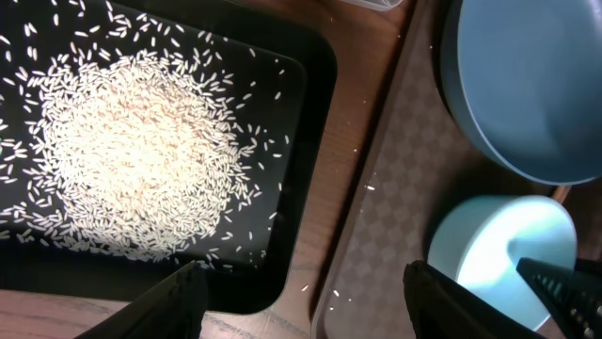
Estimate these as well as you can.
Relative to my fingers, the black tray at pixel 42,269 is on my left.
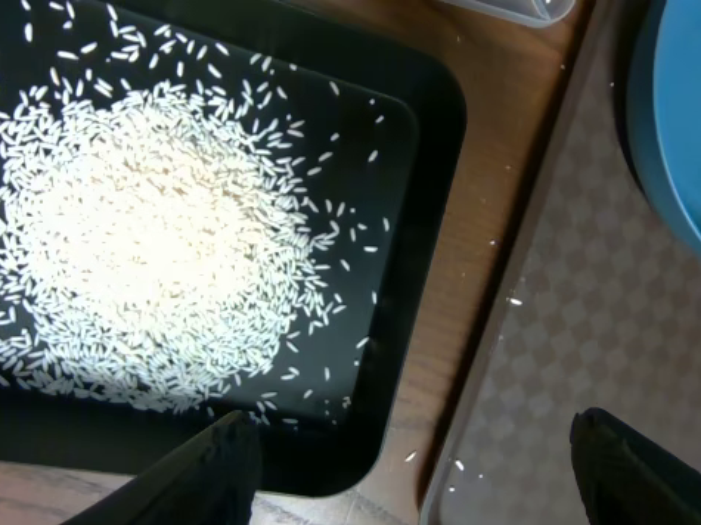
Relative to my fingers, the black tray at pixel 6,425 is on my left.
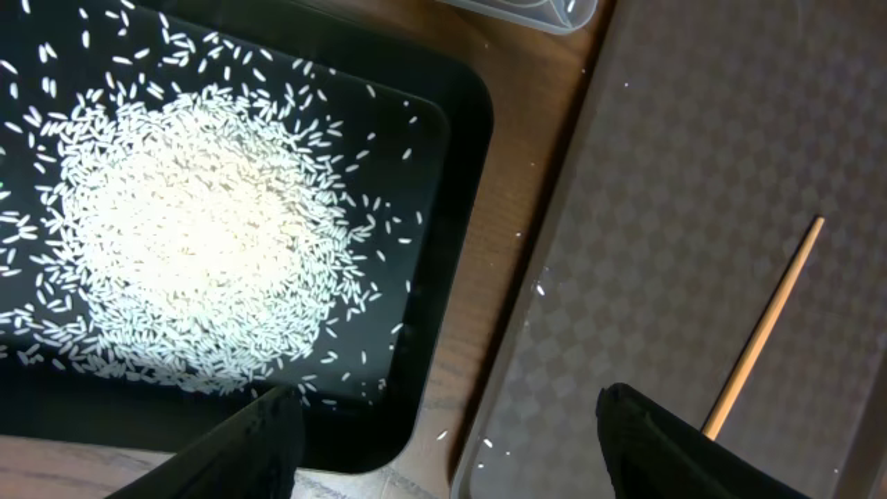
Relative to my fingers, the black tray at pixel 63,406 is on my left.
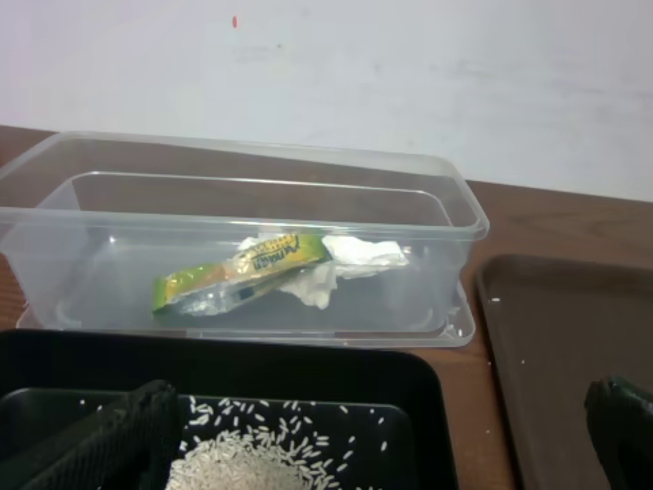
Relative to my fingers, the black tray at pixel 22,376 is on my left.
